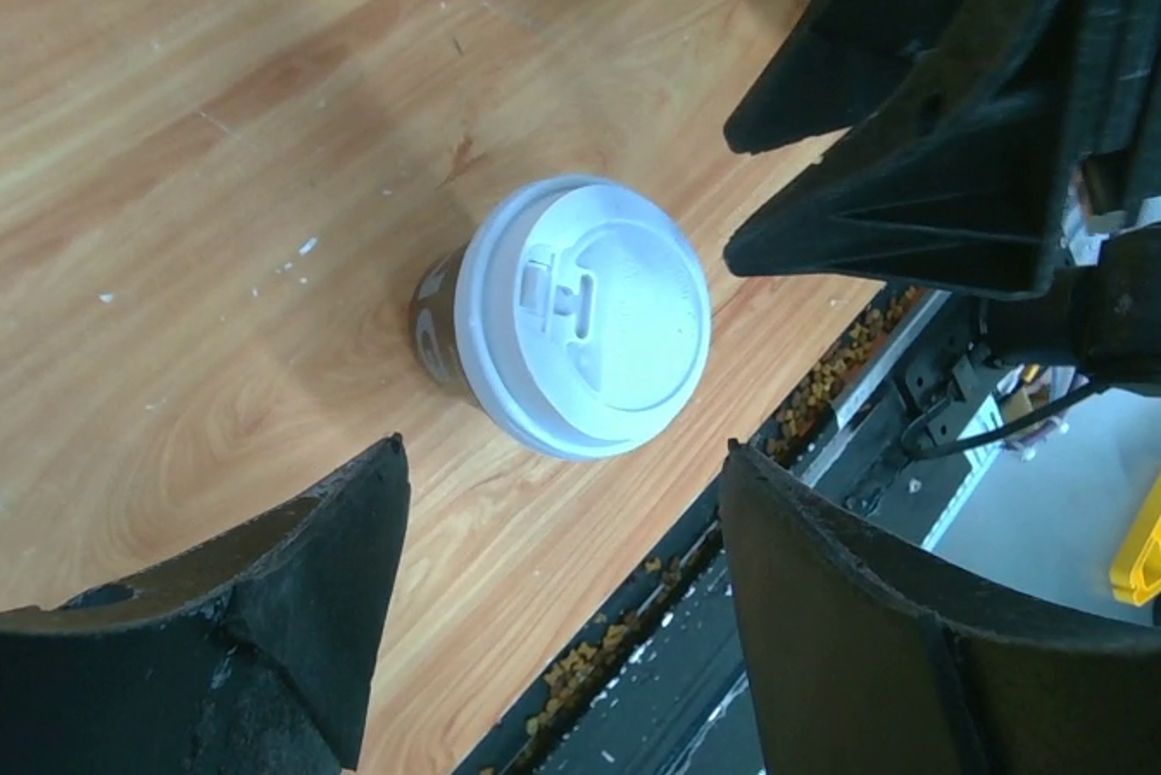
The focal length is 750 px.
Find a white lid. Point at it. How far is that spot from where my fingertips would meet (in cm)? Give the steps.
Where the fingertips would meet: pixel (563, 455), depth ~ 14.9 cm
White lid: pixel (580, 290), depth ~ 22.6 cm
Ahead = object depth - fingertip depth = 22.6 - 14.9 = 7.7 cm
Right of the fingertips ~ 0.4 cm
Down from the fingertips ~ -4.1 cm
Distance = sqrt(ahead**2 + right**2 + down**2) = sqrt(7.7**2 + 0.4**2 + (-4.1)**2) = 8.7 cm
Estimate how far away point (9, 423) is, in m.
0.241
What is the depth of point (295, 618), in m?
0.086
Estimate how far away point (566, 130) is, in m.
0.339
